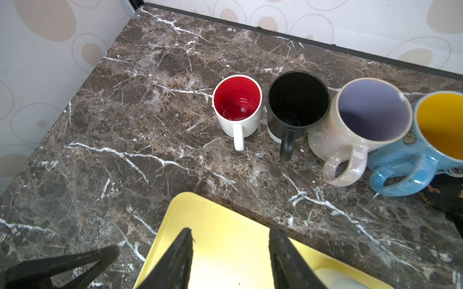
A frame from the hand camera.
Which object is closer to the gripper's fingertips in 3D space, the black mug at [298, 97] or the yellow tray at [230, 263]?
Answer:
The yellow tray
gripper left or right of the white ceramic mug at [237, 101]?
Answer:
Left
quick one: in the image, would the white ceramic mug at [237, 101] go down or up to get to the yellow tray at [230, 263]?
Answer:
Down
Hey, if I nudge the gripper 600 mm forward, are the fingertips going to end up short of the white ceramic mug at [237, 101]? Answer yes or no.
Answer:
No
